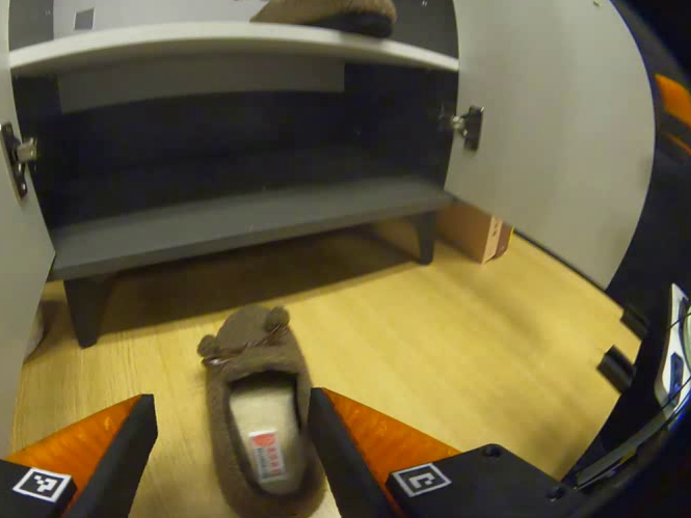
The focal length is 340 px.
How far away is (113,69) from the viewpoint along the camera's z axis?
0.310 m

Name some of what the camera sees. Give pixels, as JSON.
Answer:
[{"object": "shoe cabinet", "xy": [230, 217]}, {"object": "wooden floor", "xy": [416, 332]}, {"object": "cardboard box", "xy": [477, 233]}]

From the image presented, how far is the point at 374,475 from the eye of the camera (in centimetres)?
8.0

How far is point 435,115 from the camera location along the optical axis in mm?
410

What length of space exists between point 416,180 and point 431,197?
61 millimetres

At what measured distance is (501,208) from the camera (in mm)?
360

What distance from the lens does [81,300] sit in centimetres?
24.3

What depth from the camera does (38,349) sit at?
22.2 cm

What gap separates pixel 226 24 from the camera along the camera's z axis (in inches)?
8.09

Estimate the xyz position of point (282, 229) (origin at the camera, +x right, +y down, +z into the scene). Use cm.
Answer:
(-5.9, -3.1, 30.9)

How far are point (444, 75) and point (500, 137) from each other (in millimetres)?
125

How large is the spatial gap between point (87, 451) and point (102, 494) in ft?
0.075

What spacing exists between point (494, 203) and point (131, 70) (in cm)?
52.1

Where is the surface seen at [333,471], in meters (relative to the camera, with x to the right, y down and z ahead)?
(0.004, 0.087, 0.100)

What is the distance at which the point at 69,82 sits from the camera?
0.277 metres
